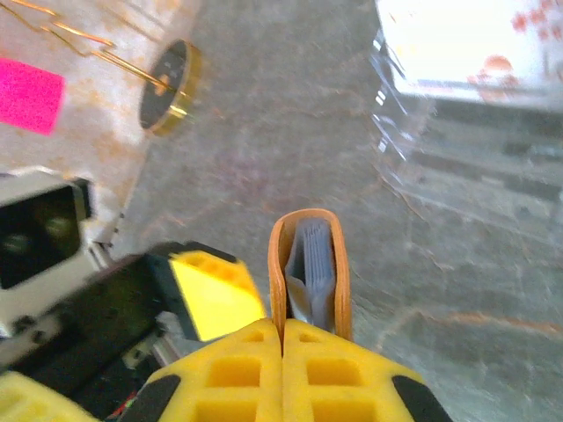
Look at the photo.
The surface at [424, 30] closer than 300 mm to the lens? Write 1 for yes and 0 for no.
Answer: 1
Estimate the distance between the camera and the surface at [188, 45].
Answer: 509 mm.
Please give distance of the surface at [96, 47] from the surface at [127, 360].
Answer: 536 mm.
how far away is the surface at [96, 47] from the camera in this shot
Answer: 546 mm.
quick q: the surface at [127, 360] under 300 mm from the cam? Write 1 for yes and 0 for no.
Answer: 1
Depth of the surface at [294, 31] from the viewer?
Answer: 367 mm.
Estimate how far from the lens the surface at [289, 110] is.
Answer: 343 mm.
